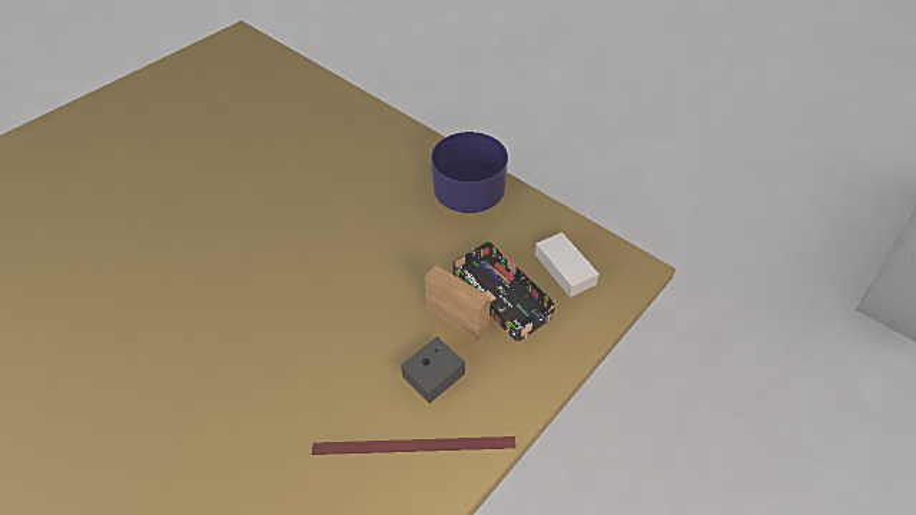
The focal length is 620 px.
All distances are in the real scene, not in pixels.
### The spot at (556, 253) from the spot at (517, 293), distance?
0.085 m

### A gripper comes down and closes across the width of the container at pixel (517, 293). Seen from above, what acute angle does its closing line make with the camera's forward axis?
53°

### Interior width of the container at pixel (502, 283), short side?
0.069 m

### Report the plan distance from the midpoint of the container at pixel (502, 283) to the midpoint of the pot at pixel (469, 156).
0.232 m

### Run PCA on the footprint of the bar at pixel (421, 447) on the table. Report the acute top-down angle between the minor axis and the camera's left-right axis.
89°

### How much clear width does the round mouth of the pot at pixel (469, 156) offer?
0.121 m

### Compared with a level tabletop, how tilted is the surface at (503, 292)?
0°

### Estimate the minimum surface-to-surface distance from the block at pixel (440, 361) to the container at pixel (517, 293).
0.086 m

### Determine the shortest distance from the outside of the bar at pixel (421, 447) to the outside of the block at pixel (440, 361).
0.049 m

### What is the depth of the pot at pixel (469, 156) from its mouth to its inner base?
0.061 m

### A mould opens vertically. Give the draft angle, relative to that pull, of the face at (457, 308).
0°

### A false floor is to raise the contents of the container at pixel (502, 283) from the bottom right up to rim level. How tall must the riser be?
0.027 m

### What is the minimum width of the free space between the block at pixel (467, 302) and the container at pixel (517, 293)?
0.017 m

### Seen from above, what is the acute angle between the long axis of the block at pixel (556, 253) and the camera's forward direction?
28°

